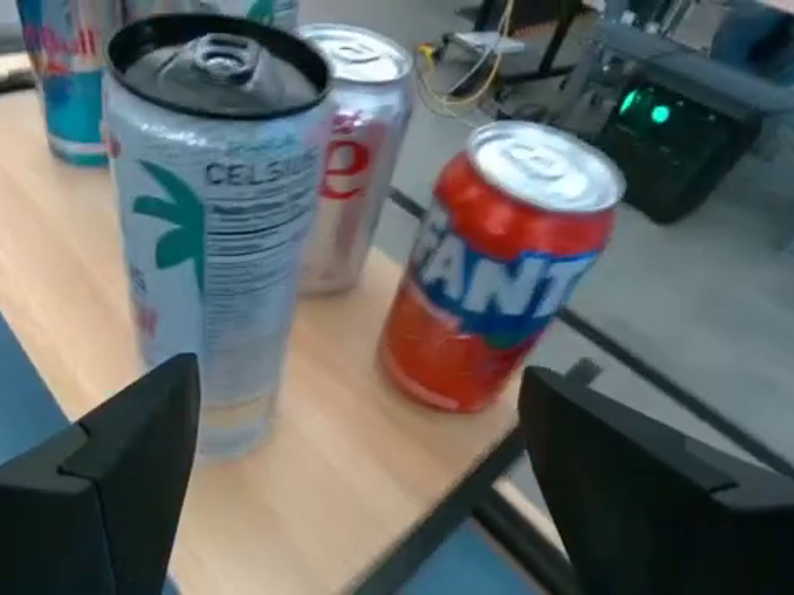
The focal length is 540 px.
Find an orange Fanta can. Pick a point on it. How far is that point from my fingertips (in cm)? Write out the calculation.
Where the fingertips would meet: pixel (371, 392), depth ≈ 10.9 cm
Orange Fanta can: pixel (508, 283), depth ≈ 18.6 cm
Forward = object depth - fingertip depth = 18.6 - 10.9 = 7.7 cm
Right of the fingertips ≈ 5.5 cm
Down from the fingertips ≈ -2.5 cm
Total distance = √(forward² + right² + down²) = √(7.7² + 5.5² + (-2.5)²) = 9.8 cm
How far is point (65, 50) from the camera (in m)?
0.28
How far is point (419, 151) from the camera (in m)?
2.25
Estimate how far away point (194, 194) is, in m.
0.13
